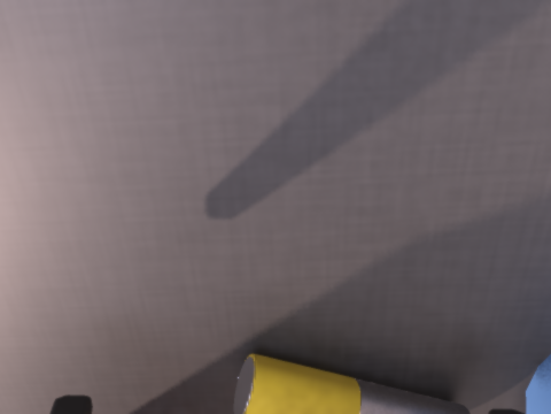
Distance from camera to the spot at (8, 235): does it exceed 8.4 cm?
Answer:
Yes
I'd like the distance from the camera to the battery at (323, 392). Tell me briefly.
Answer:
Around 13.7 cm.
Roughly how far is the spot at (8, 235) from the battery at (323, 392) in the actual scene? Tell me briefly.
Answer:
Just about 6.9 cm.
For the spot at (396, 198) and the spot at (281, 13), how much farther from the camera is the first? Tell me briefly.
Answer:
2.1 cm, approximately.
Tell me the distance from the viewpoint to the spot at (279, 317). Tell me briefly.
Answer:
Roughly 13.6 cm.
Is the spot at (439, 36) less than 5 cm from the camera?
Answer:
No
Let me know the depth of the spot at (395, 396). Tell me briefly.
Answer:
The spot at (395, 396) sits about 14.3 cm away.
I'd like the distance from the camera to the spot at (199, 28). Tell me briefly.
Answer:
That's 9.8 cm.
